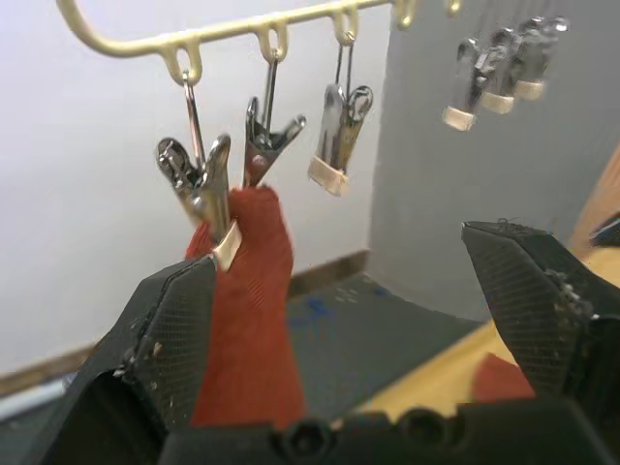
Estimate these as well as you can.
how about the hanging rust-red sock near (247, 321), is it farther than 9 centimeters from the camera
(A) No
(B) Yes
(B) Yes
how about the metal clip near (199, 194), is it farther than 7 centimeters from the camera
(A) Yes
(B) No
(A) Yes
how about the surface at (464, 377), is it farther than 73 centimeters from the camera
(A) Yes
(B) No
(B) No
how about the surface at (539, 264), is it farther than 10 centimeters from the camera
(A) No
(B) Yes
(A) No
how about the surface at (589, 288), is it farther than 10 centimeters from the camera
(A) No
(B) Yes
(A) No
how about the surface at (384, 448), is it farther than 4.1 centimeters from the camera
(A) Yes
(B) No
(A) Yes
